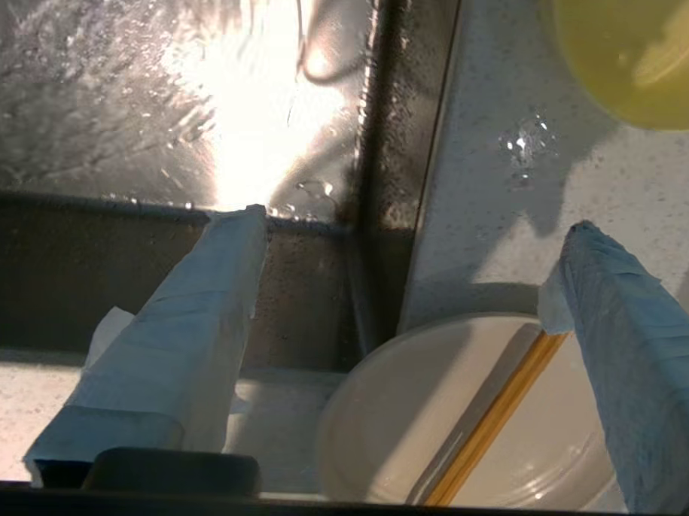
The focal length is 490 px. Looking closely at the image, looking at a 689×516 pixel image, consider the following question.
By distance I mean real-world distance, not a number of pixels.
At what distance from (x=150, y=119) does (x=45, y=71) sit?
96 millimetres

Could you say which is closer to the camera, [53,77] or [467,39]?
[467,39]

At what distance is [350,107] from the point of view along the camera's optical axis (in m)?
0.433

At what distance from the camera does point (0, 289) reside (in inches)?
14.79

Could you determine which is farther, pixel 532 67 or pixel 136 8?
pixel 136 8

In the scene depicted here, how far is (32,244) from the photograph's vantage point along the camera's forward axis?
1.395ft

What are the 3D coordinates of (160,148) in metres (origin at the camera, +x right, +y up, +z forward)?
(-0.167, 0.100, 0.453)

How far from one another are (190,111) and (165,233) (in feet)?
0.370

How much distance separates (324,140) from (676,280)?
11.75 inches

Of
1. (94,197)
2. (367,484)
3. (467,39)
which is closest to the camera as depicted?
(467,39)

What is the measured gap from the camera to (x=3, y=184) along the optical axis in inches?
18.46

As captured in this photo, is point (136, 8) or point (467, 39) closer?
point (467, 39)

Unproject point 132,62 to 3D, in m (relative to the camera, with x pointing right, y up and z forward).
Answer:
(-0.182, 0.169, 0.429)

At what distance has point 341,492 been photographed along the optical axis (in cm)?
31.2

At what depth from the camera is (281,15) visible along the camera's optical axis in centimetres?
41.0

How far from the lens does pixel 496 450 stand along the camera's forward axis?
0.324m

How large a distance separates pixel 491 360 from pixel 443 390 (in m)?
0.035

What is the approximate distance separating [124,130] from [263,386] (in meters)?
0.280

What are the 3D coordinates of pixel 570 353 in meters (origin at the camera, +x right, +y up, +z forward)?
(0.141, -0.059, 0.293)

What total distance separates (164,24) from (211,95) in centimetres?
6.7

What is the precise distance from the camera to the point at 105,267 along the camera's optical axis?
0.409 m

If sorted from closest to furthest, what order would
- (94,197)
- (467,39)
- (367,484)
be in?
(467,39) → (367,484) → (94,197)

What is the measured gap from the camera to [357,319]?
0.363m
